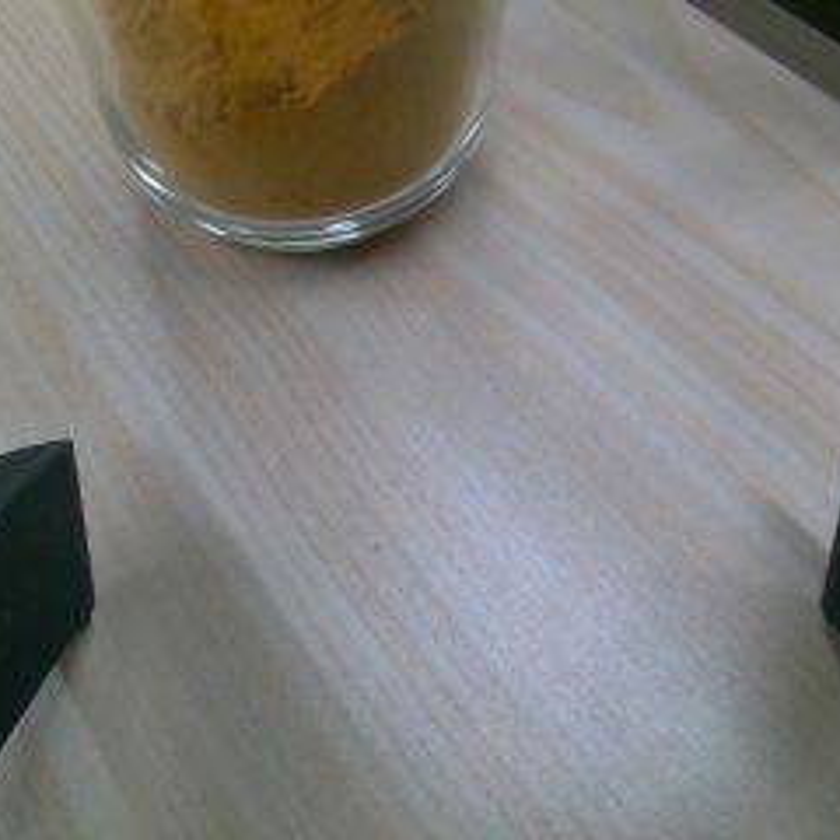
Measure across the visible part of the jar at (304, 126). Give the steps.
True span ≈ 7.4 cm
Edge pixels: (110, 126), (481, 126)
Span in pixels = 481 - 110 = 371 px
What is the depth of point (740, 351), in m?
0.157
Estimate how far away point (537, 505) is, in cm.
14.1
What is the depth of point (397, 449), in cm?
14.5
